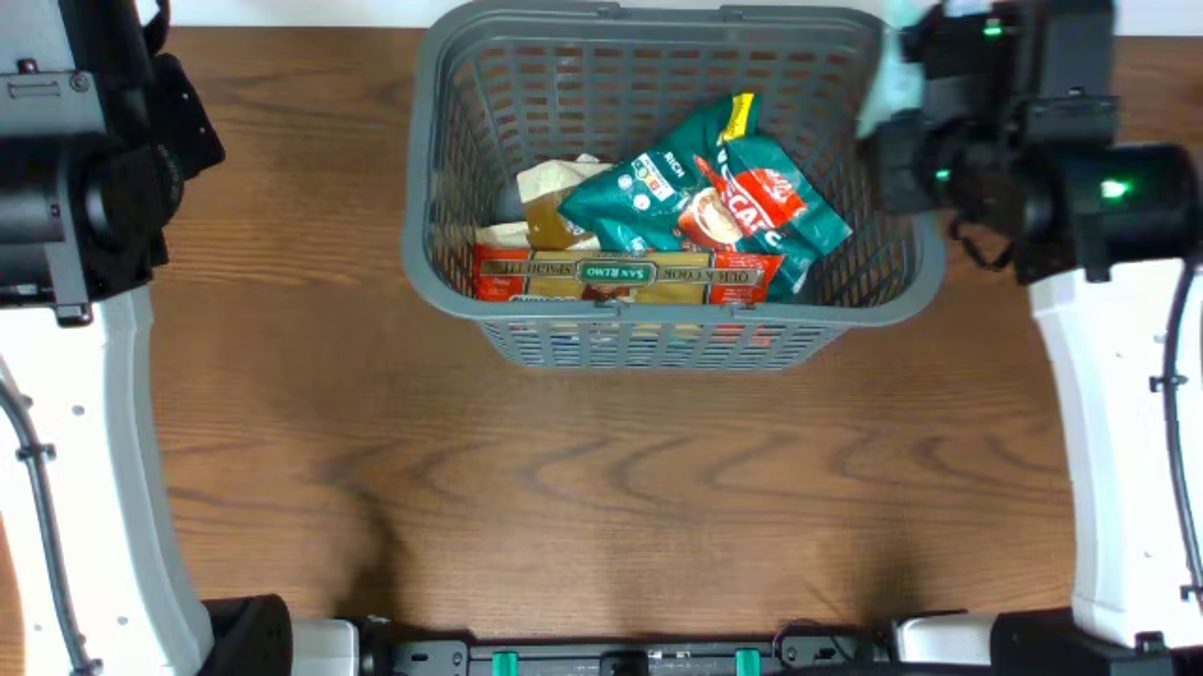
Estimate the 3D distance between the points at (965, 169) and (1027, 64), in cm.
7.2
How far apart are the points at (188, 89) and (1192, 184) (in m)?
0.553
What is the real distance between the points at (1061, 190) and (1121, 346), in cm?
7.8
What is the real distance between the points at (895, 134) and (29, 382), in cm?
50.2
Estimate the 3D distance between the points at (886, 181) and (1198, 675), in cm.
33.2
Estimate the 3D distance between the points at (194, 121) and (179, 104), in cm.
1.2
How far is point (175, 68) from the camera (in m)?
0.511
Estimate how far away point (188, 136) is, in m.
0.520
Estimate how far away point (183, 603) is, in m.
0.395
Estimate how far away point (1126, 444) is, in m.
0.399
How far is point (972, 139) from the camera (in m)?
0.520
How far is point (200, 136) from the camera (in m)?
0.524
